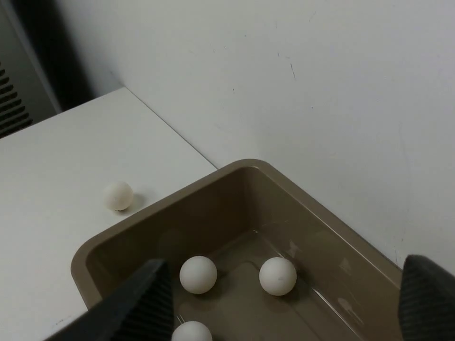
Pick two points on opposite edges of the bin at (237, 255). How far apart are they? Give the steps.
Actual span ~ 28.1 cm
Edge pixels: (78, 250), (377, 250)
Span in pixels = 377 - 78 = 299 px
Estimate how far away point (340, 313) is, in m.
0.457
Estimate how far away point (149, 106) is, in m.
0.771
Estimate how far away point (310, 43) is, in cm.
36.2
